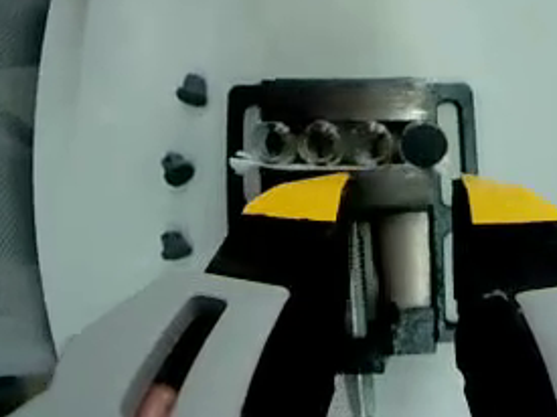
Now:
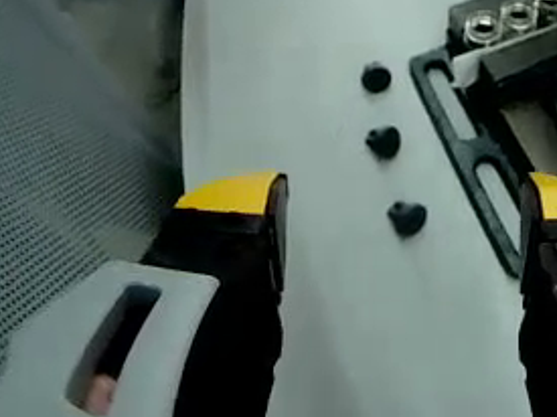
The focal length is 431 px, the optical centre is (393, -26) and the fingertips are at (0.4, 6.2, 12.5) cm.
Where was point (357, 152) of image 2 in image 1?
[157, 163]
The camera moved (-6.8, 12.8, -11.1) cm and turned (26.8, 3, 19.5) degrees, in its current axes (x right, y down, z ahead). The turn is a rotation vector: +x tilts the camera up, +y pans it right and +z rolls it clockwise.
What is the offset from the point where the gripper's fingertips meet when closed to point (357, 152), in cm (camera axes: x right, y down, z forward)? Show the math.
Match in image 1: (157, 163)
Lens distortion: too large to triangulate
Depth ≈ 23.1 cm
Right of the camera ≈ -2.1 cm
Down from the camera ≈ 10.2 cm
Offset = (right, down, depth) − fingertips = (-2.1, 10.2, 23.1) − (0.4, 6.2, 12.5) = (-2.5, 4.0, 10.6) cm
Would closing now pinch that exact spot? no
